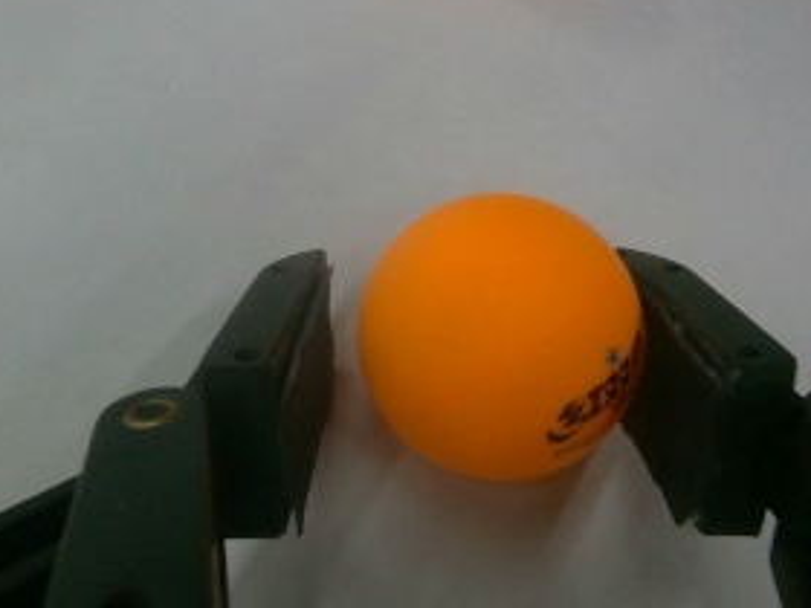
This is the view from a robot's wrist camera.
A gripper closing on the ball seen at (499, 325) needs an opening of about 0.031 m.
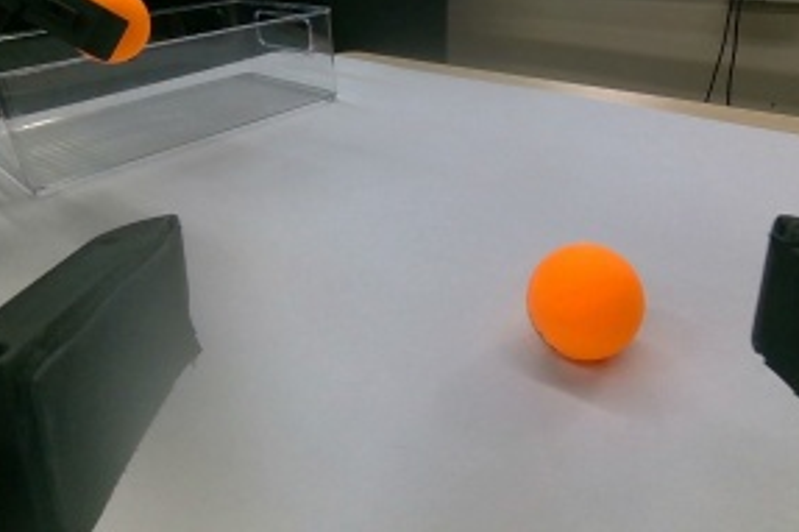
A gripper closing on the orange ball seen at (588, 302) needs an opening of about 0.037 m.
